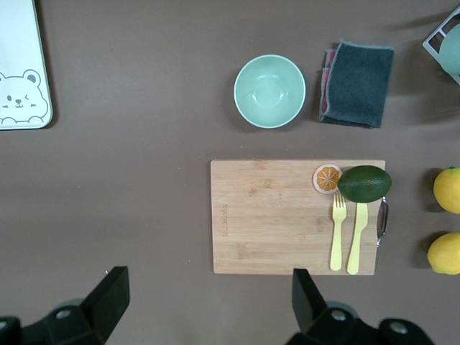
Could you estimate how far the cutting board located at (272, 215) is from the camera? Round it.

22 inches

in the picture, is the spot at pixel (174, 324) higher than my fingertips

No

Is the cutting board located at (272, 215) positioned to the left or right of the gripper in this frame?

Right

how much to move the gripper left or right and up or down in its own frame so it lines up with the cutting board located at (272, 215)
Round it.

Right by 4 inches and down by 3 inches

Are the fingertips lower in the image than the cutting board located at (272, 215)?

Yes

